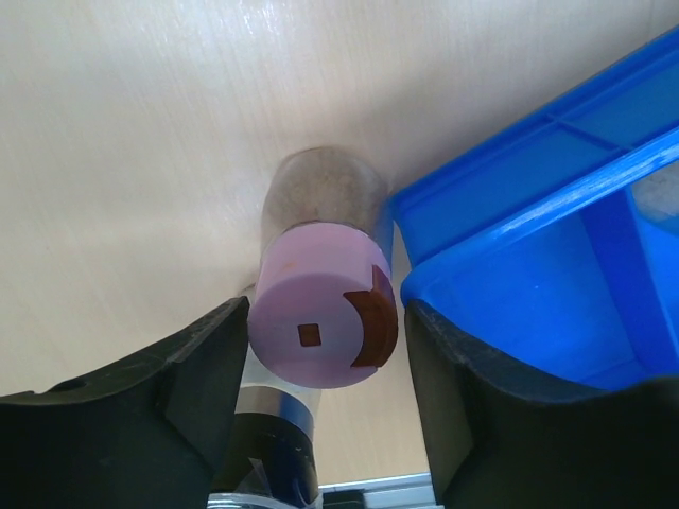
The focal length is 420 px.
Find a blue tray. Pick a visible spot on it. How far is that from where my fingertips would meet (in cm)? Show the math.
Where the fingertips would meet: pixel (326, 305), depth ~ 14.9 cm
Blue tray: pixel (532, 246), depth ~ 22.9 cm
Forward = object depth - fingertip depth = 22.9 - 14.9 = 8.0 cm
Right of the fingertips ~ 11.1 cm
Down from the fingertips ~ -2.4 cm
Straight-line distance = sqrt(forward**2 + right**2 + down**2) = sqrt(8.0**2 + 11.1**2 + (-2.4)**2) = 13.9 cm
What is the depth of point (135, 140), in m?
0.20
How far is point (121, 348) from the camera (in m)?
0.27
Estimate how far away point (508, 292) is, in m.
0.24
